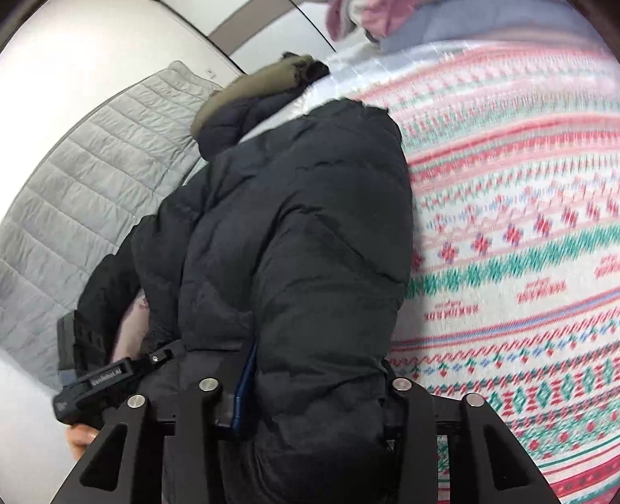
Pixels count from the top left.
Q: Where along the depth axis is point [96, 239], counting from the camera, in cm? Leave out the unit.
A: 64.0
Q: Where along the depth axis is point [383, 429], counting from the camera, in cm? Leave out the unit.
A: 6.6
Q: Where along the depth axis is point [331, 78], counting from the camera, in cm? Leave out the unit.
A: 67.8
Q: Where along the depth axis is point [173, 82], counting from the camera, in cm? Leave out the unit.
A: 106.7
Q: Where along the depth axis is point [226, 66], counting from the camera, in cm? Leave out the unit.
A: 160.0
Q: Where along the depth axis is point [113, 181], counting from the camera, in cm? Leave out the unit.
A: 73.3
